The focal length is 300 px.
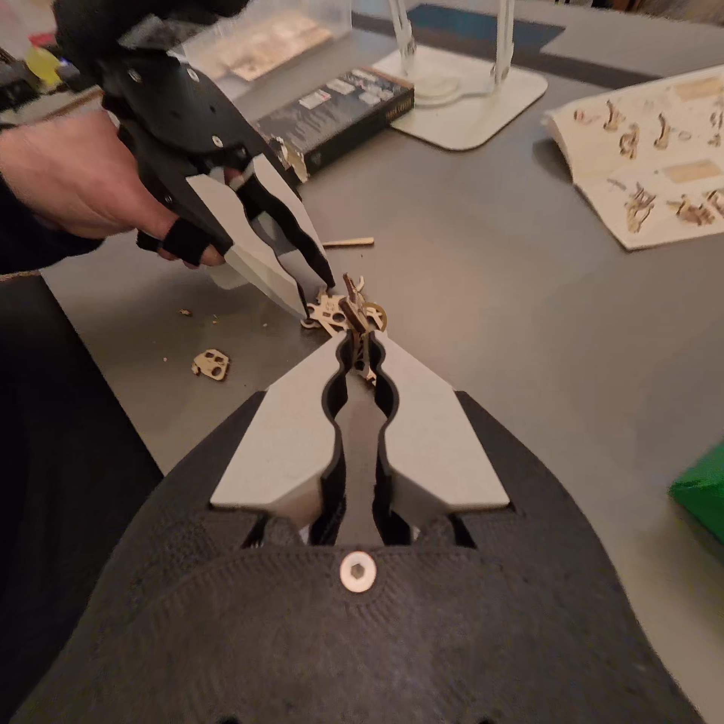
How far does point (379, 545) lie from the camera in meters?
0.173

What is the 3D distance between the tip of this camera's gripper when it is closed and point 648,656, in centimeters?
12.9

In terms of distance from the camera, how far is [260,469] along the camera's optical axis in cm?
7.0

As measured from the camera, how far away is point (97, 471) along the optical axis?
216mm

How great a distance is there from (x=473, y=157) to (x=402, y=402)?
1.093 feet

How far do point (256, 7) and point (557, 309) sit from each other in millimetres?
528

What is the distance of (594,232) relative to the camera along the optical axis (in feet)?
0.829

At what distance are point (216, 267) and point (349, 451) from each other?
15.8 cm

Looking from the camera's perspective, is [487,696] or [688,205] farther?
[688,205]

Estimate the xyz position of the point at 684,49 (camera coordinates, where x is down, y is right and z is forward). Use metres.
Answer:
(-0.362, 0.374, 0.353)

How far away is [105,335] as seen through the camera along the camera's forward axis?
0.268 m

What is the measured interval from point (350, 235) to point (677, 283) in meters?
0.258

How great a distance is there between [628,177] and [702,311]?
5.60 inches

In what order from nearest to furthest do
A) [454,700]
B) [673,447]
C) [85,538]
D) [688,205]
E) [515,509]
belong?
[454,700], [515,509], [673,447], [85,538], [688,205]

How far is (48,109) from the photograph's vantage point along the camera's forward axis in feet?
1.591

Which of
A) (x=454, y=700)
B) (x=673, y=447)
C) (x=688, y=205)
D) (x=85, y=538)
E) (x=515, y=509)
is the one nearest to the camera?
(x=454, y=700)

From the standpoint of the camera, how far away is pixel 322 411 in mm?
86

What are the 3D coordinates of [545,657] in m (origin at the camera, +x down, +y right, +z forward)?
(0.040, 0.025, 0.041)

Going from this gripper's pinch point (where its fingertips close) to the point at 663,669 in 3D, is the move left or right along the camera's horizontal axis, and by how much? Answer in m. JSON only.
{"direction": "right", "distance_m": 0.042}

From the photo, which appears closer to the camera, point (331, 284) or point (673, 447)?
point (673, 447)

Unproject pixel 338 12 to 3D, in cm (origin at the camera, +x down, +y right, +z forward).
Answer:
(-53.1, -3.5, 46.2)

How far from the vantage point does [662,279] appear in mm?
225

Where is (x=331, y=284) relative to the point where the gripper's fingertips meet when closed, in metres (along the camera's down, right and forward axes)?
(-0.049, -0.026, 0.100)

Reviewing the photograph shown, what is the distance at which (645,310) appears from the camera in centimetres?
21.6

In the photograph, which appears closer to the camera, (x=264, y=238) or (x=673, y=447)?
(x=673, y=447)

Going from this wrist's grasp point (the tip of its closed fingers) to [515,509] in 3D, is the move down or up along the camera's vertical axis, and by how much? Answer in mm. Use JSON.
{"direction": "down", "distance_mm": 45}

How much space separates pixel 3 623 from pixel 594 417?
37.9cm
